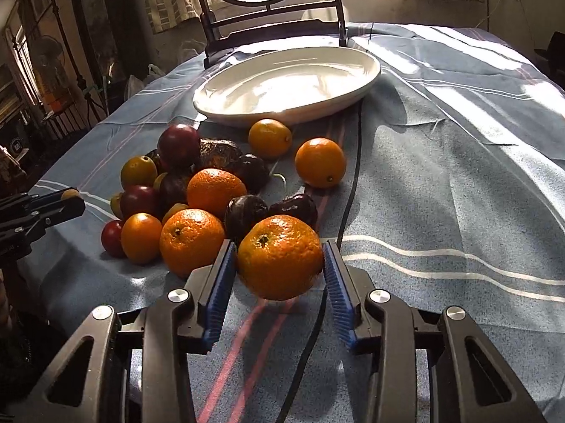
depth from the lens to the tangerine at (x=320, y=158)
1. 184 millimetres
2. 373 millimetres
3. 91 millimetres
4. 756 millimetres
1.
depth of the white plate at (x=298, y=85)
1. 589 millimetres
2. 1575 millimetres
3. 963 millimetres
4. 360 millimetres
4.
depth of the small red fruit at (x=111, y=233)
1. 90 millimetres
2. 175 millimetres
2.
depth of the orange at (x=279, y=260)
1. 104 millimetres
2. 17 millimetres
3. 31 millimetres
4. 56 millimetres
1.
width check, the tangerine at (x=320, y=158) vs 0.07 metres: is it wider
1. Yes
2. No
2.
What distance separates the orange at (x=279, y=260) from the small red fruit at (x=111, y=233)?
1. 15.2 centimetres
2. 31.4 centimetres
1.
